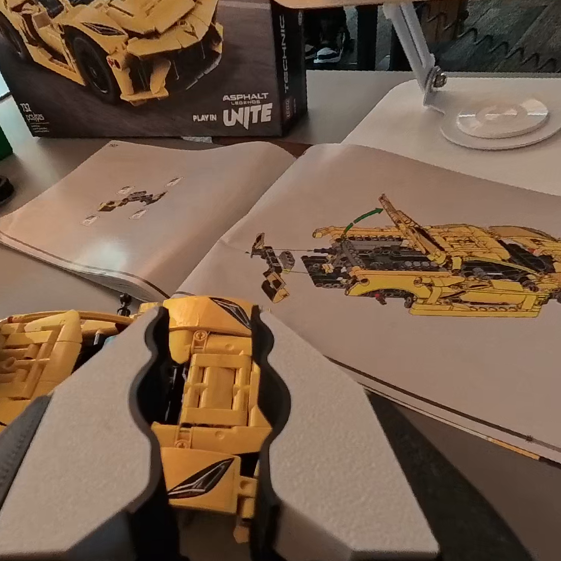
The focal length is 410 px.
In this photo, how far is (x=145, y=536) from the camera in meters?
0.062

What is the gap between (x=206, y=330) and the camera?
21.6 centimetres

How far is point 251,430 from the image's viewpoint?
0.173 m

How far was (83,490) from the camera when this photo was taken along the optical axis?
61 millimetres

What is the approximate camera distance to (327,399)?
92 mm

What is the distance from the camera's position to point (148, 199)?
0.397 metres

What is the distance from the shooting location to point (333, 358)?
0.785 ft

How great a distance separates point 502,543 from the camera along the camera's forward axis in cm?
6.4

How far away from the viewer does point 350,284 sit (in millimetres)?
281
